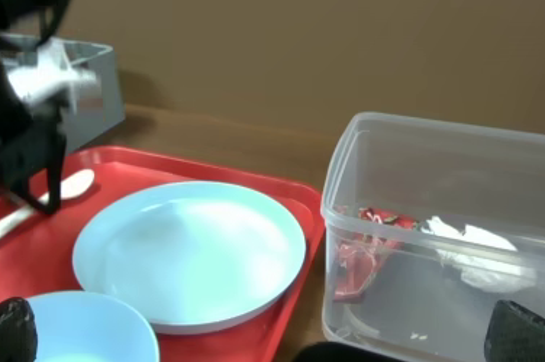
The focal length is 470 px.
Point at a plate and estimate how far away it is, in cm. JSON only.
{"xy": [193, 249], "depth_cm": 39.9}
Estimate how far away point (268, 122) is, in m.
0.660
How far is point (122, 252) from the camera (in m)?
0.391
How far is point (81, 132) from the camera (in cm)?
57.6
